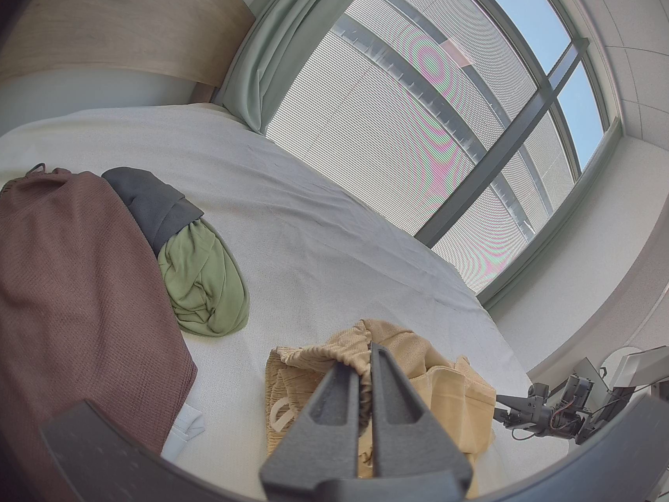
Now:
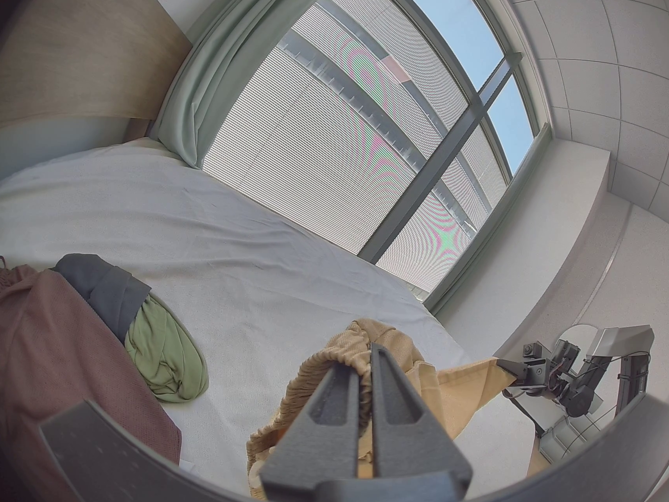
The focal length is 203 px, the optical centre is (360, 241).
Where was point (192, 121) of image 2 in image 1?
[257, 87]
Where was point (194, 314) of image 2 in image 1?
[245, 248]
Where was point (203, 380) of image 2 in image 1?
[241, 315]
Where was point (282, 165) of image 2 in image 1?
[343, 141]
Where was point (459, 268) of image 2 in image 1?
[513, 269]
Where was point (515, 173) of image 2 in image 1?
[583, 169]
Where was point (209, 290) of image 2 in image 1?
[265, 231]
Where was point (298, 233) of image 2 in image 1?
[355, 208]
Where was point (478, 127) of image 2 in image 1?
[546, 115]
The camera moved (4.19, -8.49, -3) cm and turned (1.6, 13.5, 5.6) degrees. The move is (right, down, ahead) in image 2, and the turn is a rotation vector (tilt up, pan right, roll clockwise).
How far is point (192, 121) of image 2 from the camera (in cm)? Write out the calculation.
Same point in image 1: (257, 87)
Lens distortion: too large to triangulate
Depth by eye ≈ 64.7 cm
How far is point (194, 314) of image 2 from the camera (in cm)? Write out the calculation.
Same point in image 1: (245, 248)
Lens distortion: too large to triangulate
Depth by eye ≈ 27.5 cm
